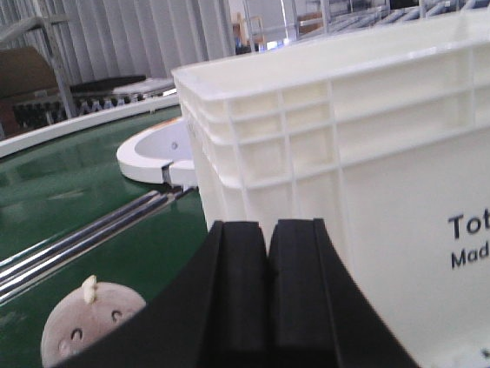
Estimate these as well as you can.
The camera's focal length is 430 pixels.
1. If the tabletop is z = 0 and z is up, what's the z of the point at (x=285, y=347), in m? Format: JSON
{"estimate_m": 0.207}
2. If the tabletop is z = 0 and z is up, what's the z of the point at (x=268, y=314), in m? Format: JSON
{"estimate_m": 0.207}
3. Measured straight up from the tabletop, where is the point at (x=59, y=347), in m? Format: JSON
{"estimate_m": 0.056}
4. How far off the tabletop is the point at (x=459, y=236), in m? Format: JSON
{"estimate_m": 0.105}
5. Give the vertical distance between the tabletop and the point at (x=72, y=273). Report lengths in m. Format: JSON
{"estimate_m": 0.000}
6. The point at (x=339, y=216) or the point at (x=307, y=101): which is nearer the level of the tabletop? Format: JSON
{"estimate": "point at (x=339, y=216)"}
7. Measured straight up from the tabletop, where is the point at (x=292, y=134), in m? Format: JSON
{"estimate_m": 0.202}
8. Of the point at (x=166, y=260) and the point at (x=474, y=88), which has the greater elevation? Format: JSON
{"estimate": "point at (x=474, y=88)"}
